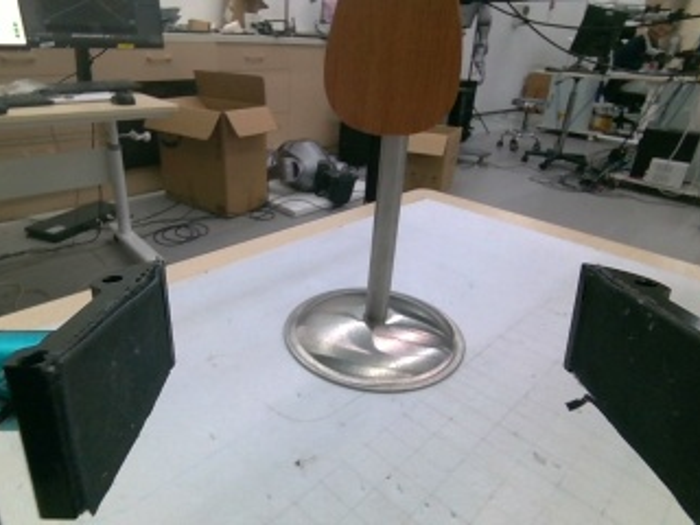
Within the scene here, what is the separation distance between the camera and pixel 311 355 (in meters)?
0.363

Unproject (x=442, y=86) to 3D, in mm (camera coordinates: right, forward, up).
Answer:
(50, 261, 96)

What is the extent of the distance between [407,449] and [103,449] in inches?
9.83

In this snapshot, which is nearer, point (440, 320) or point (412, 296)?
point (440, 320)

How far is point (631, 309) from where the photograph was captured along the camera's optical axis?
0.275 feet

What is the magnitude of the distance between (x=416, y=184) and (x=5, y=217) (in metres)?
2.288

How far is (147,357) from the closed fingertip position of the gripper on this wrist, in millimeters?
50

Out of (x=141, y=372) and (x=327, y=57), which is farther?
(x=327, y=57)

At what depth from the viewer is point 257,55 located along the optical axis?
9.797 ft

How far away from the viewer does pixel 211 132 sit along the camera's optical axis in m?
2.162

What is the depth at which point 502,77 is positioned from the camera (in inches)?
195.74

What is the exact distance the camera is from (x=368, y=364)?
1.170 feet

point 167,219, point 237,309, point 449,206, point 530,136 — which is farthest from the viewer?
point 530,136

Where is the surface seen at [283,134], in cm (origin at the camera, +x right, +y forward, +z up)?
(-47.3, 332.1, 90.1)

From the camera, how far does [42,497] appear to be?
63 mm

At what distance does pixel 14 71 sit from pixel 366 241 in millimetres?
2200

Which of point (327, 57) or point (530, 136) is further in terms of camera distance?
point (530, 136)

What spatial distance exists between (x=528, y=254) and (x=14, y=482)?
53.5 centimetres

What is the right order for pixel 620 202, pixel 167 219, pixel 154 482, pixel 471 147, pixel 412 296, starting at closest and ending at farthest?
pixel 154 482
pixel 412 296
pixel 167 219
pixel 620 202
pixel 471 147

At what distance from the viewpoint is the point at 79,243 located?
203.3cm

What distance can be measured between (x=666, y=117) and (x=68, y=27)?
368.9 centimetres

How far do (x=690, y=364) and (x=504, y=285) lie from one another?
44.8 centimetres

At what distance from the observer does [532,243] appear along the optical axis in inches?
24.34

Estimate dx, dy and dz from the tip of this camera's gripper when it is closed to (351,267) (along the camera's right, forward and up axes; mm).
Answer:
(-2, 402, 2)

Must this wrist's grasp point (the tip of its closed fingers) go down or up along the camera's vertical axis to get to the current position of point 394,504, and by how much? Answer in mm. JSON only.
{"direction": "down", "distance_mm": 123}

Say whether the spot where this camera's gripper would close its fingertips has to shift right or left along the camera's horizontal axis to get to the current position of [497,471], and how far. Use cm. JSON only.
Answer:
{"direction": "right", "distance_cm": 8.3}

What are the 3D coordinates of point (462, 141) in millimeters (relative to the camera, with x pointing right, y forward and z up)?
(1077, 4637, 1169)
